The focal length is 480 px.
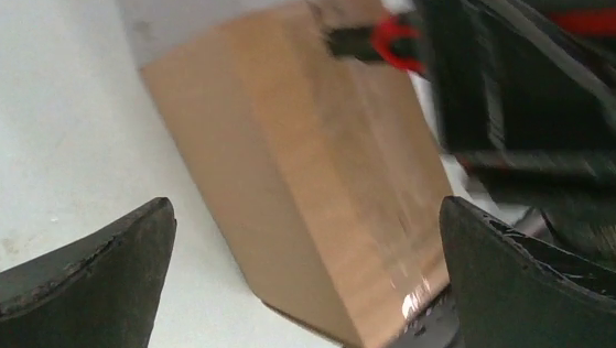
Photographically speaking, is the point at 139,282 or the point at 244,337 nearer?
the point at 139,282

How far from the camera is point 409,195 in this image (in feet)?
0.831

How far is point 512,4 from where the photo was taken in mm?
148

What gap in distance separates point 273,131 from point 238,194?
0.067 meters

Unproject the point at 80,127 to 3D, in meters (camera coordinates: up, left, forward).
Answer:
(0.027, 0.129, 0.268)

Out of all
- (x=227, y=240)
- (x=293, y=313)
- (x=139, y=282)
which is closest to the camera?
(x=139, y=282)

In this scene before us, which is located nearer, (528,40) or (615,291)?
(615,291)

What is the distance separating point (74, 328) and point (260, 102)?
0.426ft

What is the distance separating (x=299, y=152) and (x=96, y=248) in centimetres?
12.4

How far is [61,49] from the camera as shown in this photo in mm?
261

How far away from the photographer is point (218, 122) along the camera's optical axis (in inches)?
9.30

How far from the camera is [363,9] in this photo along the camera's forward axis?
22.9cm

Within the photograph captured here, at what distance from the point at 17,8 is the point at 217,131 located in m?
0.128

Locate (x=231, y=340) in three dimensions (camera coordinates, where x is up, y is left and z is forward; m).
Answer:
(-0.113, 0.052, 0.328)

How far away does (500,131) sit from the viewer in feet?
0.564

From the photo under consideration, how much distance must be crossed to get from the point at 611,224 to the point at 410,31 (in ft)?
0.336

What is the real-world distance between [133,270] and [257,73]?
0.108 meters

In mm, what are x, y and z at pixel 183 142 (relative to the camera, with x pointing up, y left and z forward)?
(19, 76, 289)

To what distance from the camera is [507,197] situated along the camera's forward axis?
0.598 feet

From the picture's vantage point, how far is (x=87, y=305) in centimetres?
9.4

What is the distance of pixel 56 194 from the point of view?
0.261 m

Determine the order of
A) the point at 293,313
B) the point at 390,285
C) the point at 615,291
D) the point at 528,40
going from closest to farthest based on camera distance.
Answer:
1. the point at 615,291
2. the point at 528,40
3. the point at 390,285
4. the point at 293,313

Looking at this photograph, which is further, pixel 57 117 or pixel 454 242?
pixel 57 117
